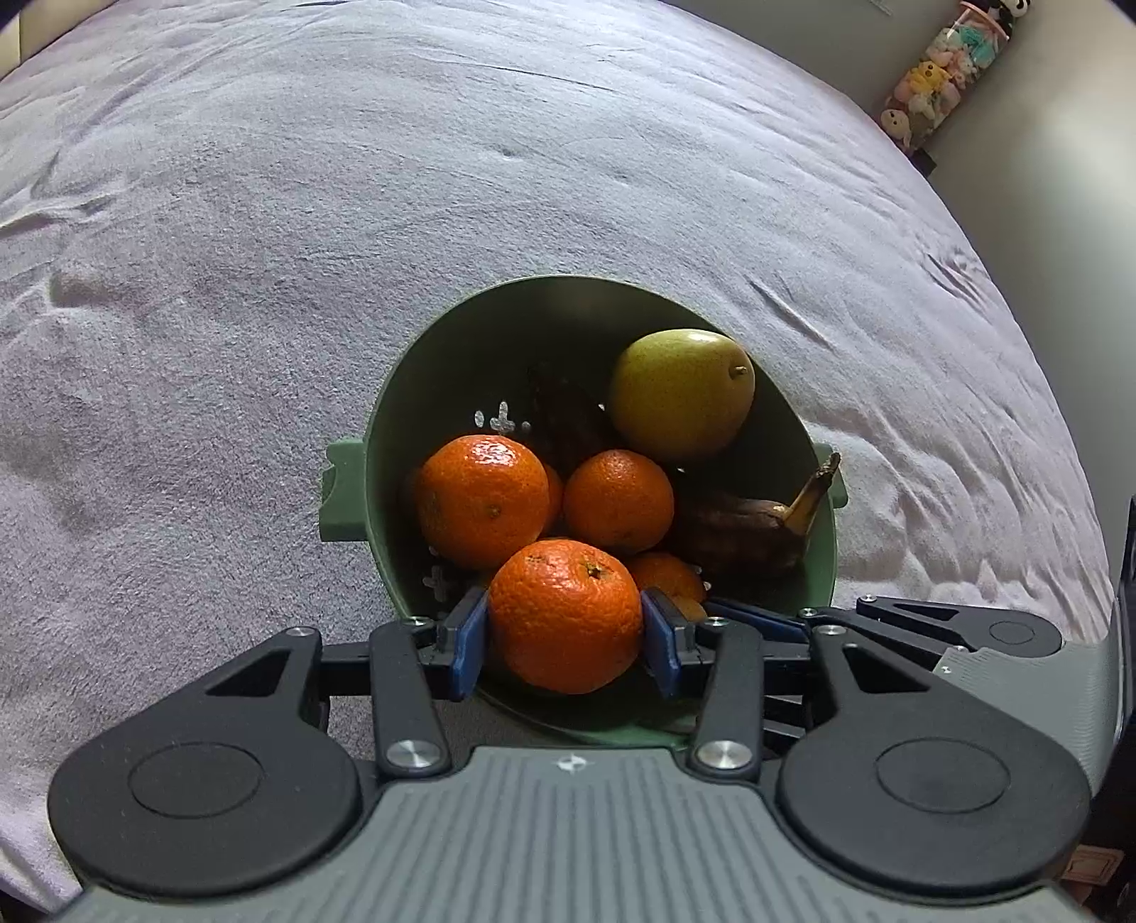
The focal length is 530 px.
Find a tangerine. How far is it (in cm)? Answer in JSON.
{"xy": [566, 616], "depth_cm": 12.7}
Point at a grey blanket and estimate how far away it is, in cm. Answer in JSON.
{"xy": [242, 197], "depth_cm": 27.5}
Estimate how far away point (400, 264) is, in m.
0.289
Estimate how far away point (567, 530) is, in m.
0.216
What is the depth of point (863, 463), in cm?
34.6
